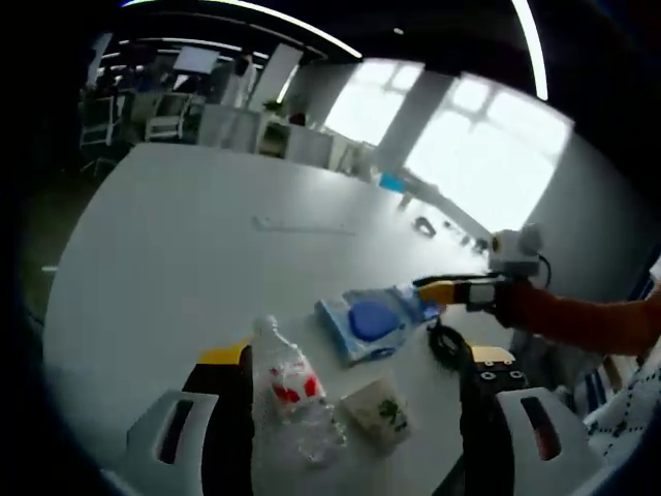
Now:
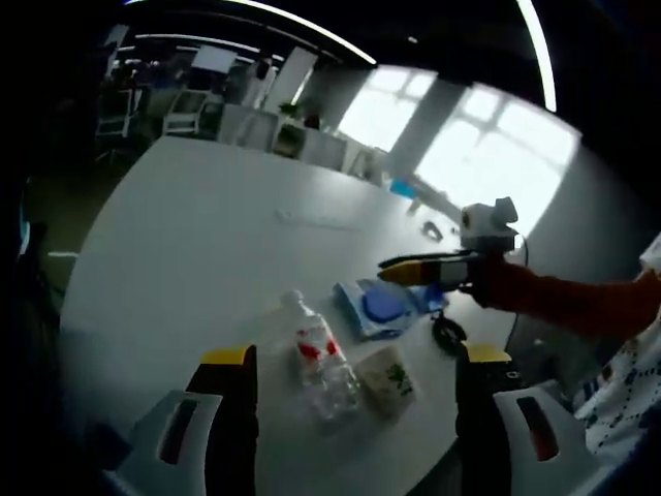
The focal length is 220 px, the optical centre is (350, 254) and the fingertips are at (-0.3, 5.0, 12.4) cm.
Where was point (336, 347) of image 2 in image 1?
[317, 384]
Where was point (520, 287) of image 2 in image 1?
[540, 309]
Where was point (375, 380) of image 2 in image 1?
[365, 417]
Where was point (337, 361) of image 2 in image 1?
[318, 401]
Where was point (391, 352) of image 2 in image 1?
[383, 384]
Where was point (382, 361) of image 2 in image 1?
[373, 395]
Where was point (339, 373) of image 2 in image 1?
[321, 415]
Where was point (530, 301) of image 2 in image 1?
[548, 322]
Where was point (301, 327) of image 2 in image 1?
[275, 363]
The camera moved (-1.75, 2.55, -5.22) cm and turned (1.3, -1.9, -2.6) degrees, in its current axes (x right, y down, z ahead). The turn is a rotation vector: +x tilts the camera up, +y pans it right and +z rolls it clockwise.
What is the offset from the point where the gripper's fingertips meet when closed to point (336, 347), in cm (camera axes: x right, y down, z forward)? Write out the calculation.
Same point in image 1: (317, 384)
Lens distortion: too large to triangulate
Estimated depth ~ 24.1 cm
Right of the camera ~ -1.6 cm
Down from the camera ~ 10.9 cm
From the fingertips = (right, down, depth) - fingertips = (-1.6, 10.9, 24.1) - (-0.3, 5.0, 12.4) = (-1.3, 5.9, 11.7) cm
Would the fingertips close on that exact spot? no
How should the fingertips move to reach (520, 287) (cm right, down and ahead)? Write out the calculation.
Same point in image 1: (540, 309)
Lens distortion: too large to triangulate
Estimated depth ~ 21.0 cm
Right of the camera ~ 21.0 cm
Down from the camera ~ 4.2 cm
From the fingertips = (right, down, depth) - fingertips = (21.0, 4.2, 21.0) - (-0.3, 5.0, 12.4) = (21.3, -0.8, 8.6) cm
Would the fingertips close on that exact spot? no
